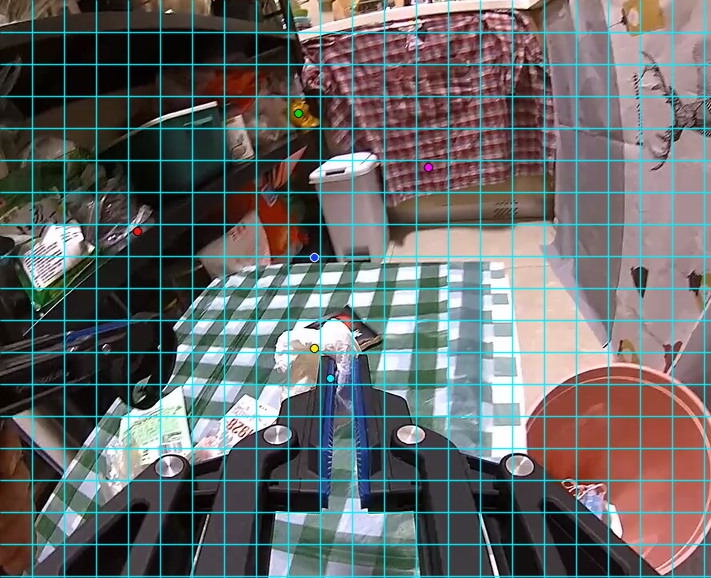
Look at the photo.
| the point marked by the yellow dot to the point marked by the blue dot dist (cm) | 100 |
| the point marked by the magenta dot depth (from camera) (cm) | 115 |
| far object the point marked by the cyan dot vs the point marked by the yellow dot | point marked by the yellow dot |
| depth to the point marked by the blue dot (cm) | 112 |
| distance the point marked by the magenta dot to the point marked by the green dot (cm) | 49 |
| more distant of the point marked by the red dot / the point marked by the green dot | point marked by the green dot |
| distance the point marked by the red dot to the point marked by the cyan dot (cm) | 50 |
